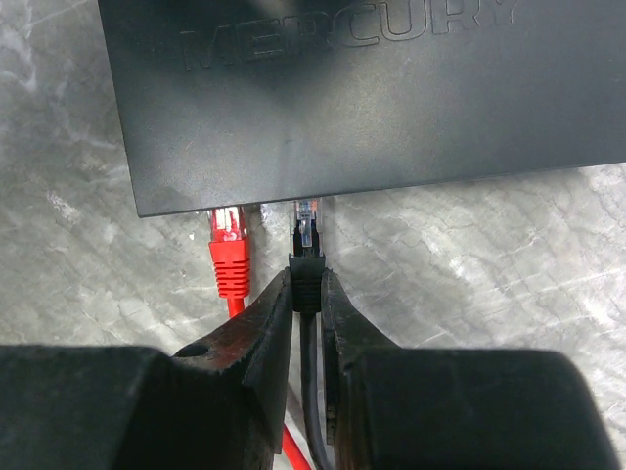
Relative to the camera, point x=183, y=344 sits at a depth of 6.4 inches.
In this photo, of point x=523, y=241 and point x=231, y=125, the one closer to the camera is point x=231, y=125.
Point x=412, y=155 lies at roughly 4.7 inches from the camera.
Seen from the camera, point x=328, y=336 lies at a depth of 3.4 inches.
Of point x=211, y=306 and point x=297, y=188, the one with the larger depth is point x=211, y=306.
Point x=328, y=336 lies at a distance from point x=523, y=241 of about 3.9 inches.
